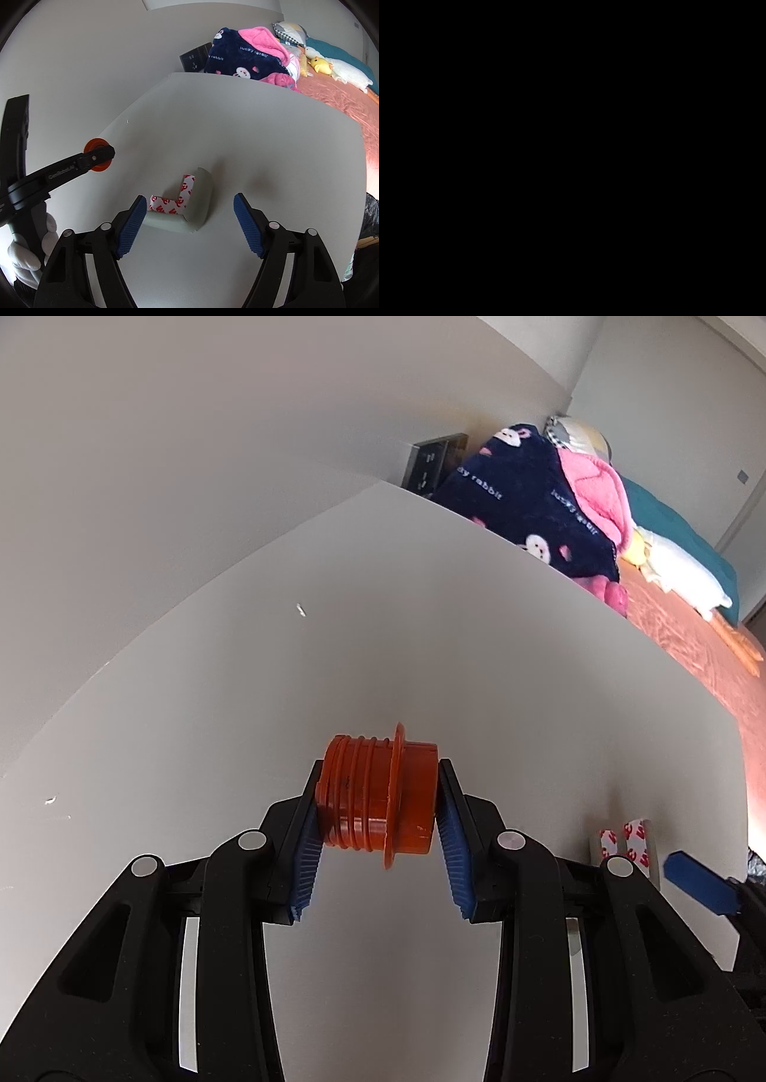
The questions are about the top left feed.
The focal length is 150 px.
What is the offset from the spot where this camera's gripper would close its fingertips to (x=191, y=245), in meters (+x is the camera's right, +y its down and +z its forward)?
(0.001, 0.048, -0.005)

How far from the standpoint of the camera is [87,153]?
131mm

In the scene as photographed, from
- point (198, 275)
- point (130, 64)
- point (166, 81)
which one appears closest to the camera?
point (198, 275)

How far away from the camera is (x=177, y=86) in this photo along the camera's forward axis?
0.313 metres

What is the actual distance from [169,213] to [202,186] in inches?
1.55

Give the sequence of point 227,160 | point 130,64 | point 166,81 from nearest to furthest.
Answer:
point 227,160, point 130,64, point 166,81

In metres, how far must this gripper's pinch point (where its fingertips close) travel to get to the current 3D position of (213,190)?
0.033

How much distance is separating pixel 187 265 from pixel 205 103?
240 mm

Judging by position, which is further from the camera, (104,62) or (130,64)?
(130,64)

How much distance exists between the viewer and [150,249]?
0.432ft

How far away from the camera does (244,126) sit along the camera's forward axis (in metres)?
0.188

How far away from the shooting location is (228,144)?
17.9 cm

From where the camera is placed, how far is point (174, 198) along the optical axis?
0.158 m

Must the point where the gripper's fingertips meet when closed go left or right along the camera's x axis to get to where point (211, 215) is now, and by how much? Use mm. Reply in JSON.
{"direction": "right", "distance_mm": 21}

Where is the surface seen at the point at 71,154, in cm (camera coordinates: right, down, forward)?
(-27.8, -1.3, 25.8)

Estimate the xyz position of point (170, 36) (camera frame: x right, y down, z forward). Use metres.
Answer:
(-0.057, -0.354, 0.305)

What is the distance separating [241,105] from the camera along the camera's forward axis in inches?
8.40

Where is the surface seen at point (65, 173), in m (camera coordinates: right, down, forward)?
(-0.102, 0.011, 0.086)

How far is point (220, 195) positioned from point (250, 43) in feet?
1.442

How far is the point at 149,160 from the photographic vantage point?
203 mm

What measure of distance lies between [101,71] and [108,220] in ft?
0.980

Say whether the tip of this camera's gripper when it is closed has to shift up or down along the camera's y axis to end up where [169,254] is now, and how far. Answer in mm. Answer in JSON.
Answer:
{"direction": "down", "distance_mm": 60}

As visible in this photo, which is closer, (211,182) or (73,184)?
(211,182)

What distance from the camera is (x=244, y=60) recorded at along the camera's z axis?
326mm

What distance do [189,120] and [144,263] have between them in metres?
0.211

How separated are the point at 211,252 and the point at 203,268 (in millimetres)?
18
